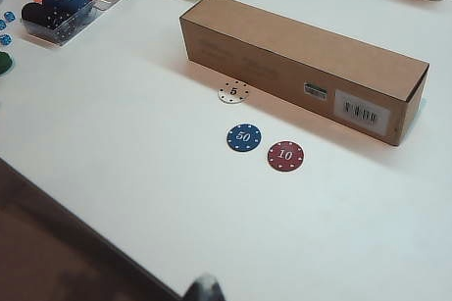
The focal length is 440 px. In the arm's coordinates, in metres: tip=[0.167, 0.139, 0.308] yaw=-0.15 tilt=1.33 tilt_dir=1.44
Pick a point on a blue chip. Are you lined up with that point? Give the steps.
Blue chip: pixel (242, 137)
Spot straight below the gripper: below the image
Error right in the image ≈ -0.027 m
Error up in the image ≈ 0.287 m
Image right, in the arm's axes = (cos(yaw), sin(yaw)) = (cos(-0.15), sin(-0.15)) = (0.989, -0.149)
Image up, in the arm's axes = (-sin(yaw), cos(yaw)) = (0.149, 0.989)
Move = error right × image right + error up × image up = -0.027 × (0.989, -0.149) + 0.287 × (0.149, 0.989) = (0.016, 0.288) m
New position = tip + move = (0.167, 0.139) + (0.016, 0.288) = (0.183, 0.427) m
Distance to move = √(0.016² + 0.288²) = 0.288 m
Lined up (within 0.02 m)? 0.288 ≥ 0.02, so no
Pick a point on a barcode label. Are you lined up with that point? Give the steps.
Barcode label: pixel (360, 111)
Spot straight below the gripper: below the image
Error right in the image ≈ 0.100 m
Error up in the image ≈ 0.290 m
Image right, in the arm's axes = (cos(yaw), sin(yaw)) = (cos(-0.15), sin(-0.15)) = (0.989, -0.149)
Image up, in the arm's axes = (-sin(yaw), cos(yaw)) = (0.149, 0.989)
Move = error right × image right + error up × image up = 0.100 × (0.989, -0.149) + 0.290 × (0.149, 0.989) = (0.142, 0.272) m
New position = tip + move = (0.167, 0.139) + (0.142, 0.272) = (0.309, 0.411) m
Distance to move = √(0.142² + 0.272²) = 0.307 m
Lined up (within 0.02 m)? 0.307 ≥ 0.02, so no
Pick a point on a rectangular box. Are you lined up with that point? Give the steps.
Rectangular box: pixel (309, 64)
Spot straight below the gripper: below the image
Error right in the image ≈ 0.049 m
Error up in the image ≈ 0.327 m
Image right, in the arm's axes = (cos(yaw), sin(yaw)) = (cos(-0.15), sin(-0.15)) = (0.989, -0.149)
Image up, in the arm's axes = (-sin(yaw), cos(yaw)) = (0.149, 0.989)
Move = error right × image right + error up × image up = 0.049 × (0.989, -0.149) + 0.327 × (0.149, 0.989) = (0.097, 0.316) m
New position = tip + move = (0.167, 0.139) + (0.097, 0.316) = (0.264, 0.455) m
Distance to move = √(0.097² + 0.316²) = 0.331 m
Lined up (within 0.02 m)? 0.331 ≥ 0.02, so no
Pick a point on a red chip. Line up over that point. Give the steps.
Red chip: pixel (286, 156)
Spot straight below the gripper: below the image
Error right in the image ≈ 0.021 m
Error up in the image ≈ 0.259 m
Image right, in the arm's axes = (cos(yaw), sin(yaw)) = (cos(-0.15), sin(-0.15)) = (0.989, -0.149)
Image up, in the arm's axes = (-sin(yaw), cos(yaw)) = (0.149, 0.989)
Move = error right × image right + error up × image up = 0.021 × (0.989, -0.149) + 0.259 × (0.149, 0.989) = (0.059, 0.253) m
New position = tip + move = (0.167, 0.139) + (0.059, 0.253) = (0.226, 0.392) m
Distance to move = √(0.059² + 0.253²) = 0.260 m
Lined up before the move (within 0.02 m)? 0.260 ≥ 0.02, so no
